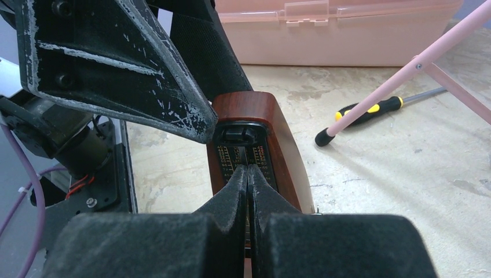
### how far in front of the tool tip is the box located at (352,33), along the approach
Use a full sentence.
Depth-wise, along the approach, the box located at (352,33) lies in front of the fingers by 31.0 centimetres.

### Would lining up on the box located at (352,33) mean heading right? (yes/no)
yes

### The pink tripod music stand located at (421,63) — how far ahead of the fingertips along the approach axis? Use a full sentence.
In the pointing direction, the distance still to close between the jaws and the pink tripod music stand located at (421,63) is 12.5 centimetres.

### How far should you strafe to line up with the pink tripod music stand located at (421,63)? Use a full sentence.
Lining my fingers up with the pink tripod music stand located at (421,63) takes a sideways move of 16.5 centimetres to the right.

